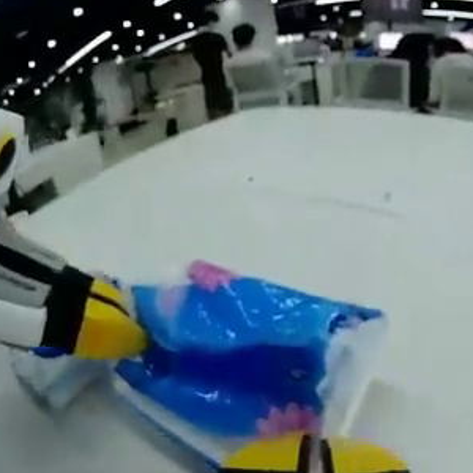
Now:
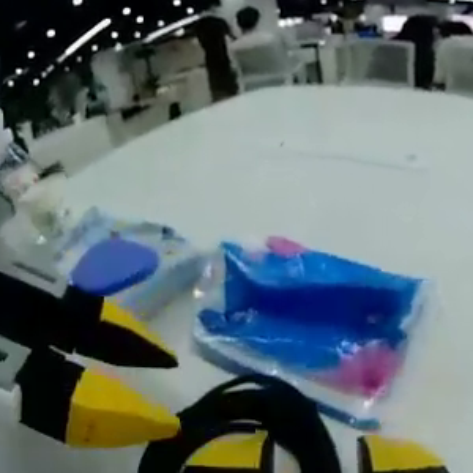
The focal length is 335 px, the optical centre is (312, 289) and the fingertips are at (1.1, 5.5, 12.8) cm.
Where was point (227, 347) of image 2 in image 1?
[145, 404]
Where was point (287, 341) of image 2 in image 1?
[207, 395]
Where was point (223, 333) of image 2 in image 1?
[140, 388]
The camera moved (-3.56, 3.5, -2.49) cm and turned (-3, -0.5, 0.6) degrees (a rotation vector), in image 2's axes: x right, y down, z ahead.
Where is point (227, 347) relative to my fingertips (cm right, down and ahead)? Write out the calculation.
In image 1: (145, 404)
Lens distortion: too large to triangulate
Estimated depth ≈ 19.4 cm
Right of the camera ≈ -5.1 cm
Down from the camera ≈ 3.5 cm
From the fingertips = (right, down, depth) − fingertips = (-5.1, 3.5, 19.4) − (1.1, 5.5, 12.8) = (-6.2, -2.0, 6.6) cm
Is that point where the fingertips would close? no
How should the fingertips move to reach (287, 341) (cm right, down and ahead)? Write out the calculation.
In image 1: (207, 395)
Lens distortion: too large to triangulate
Estimated depth ≈ 18.6 cm
Right of the camera = (x − centre x) × depth / focal length = (287 − 312) × 18.6 / 335 = -1.4 cm
Down from the camera = (y − centre y) × depth / focal length = (341 − 289) × 18.6 / 335 = 2.9 cm
From the fingertips = (right, down, depth) − fingertips = (-1.4, 2.9, 18.6) − (1.1, 5.5, 12.8) = (-2.5, -2.6, 5.8) cm
Is that point where the fingertips would close? no
